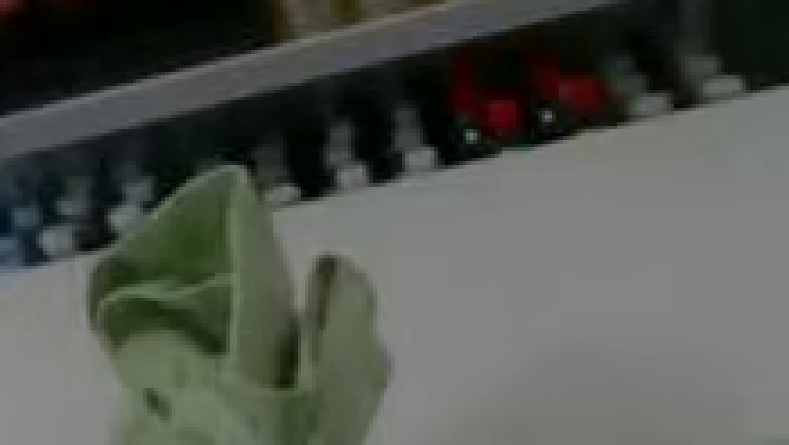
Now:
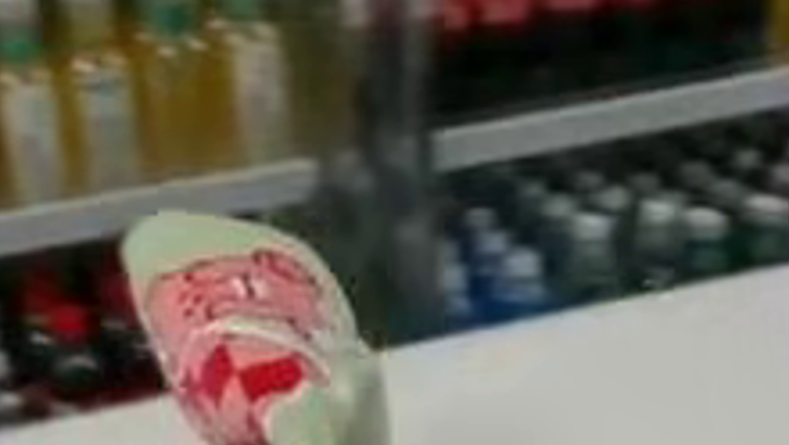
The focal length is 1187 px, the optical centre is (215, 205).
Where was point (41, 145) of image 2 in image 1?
out of view
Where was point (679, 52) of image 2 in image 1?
out of view
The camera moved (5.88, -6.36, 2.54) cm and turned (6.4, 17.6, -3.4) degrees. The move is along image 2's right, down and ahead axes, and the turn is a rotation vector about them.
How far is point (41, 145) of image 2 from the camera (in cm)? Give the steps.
In image 1: out of view, so can't triangulate
Depth: about 107.7 cm
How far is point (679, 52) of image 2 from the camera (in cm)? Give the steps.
In image 1: out of view, so can't triangulate
Depth: about 122.1 cm
